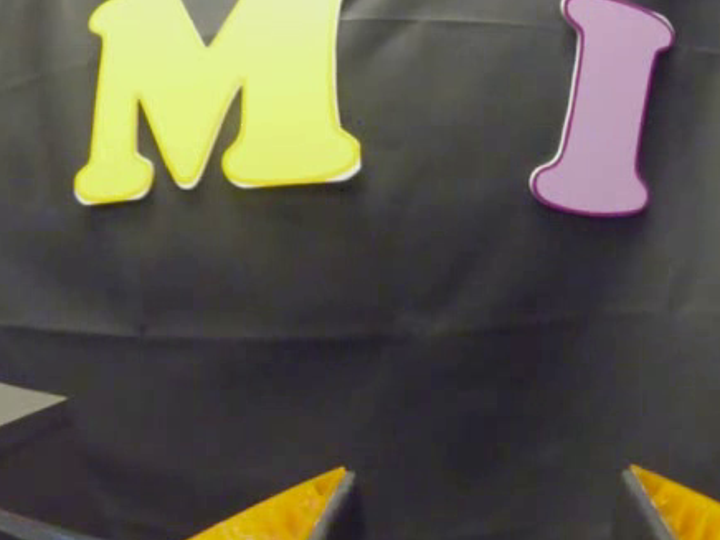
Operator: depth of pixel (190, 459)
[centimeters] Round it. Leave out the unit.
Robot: 55
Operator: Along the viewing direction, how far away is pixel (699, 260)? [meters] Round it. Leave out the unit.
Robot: 0.42
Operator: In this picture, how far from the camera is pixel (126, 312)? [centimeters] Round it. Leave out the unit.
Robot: 55
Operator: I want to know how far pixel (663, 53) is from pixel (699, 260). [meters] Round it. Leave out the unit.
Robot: 0.24
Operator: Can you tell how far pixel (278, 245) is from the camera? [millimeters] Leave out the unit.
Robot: 499
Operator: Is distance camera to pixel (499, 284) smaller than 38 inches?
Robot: Yes.
